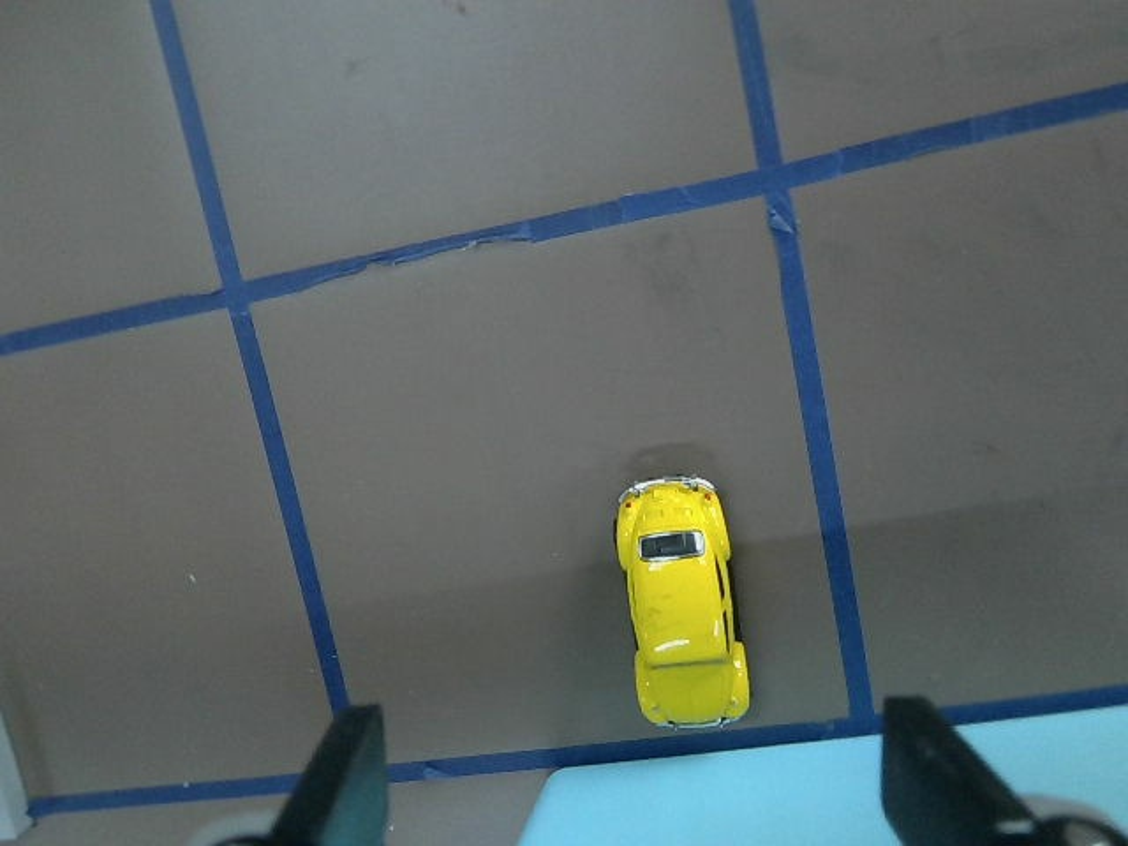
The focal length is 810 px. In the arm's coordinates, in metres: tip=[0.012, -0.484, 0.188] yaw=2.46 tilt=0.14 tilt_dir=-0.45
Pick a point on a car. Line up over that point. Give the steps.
Car: pixel (672, 533)
Going straight down, the gripper lands at: (658, 511)
Error right in the image ≈ 0.006 m
Error up in the image ≈ -0.007 m
Image right, in the arm's axes = (cos(yaw), sin(yaw)) = (cos(2.46), sin(2.46)) = (-0.777, 0.630)
Image up, in the arm's axes = (-sin(yaw), cos(yaw)) = (-0.630, -0.777)
Move = error right × image right + error up × image up = 0.006 × (-0.777, 0.630) + (-0.007) × (-0.630, -0.777) = (0.000, 0.009) m
Goal = tip + move = (0.012, -0.484) + (0.000, 0.009) = (0.012, -0.475) m
Distance to move = √(0.000² + 0.009²) = 0.009 m
Lined up before the move (within 0.02 m)? 0.009 < 0.02, so yes
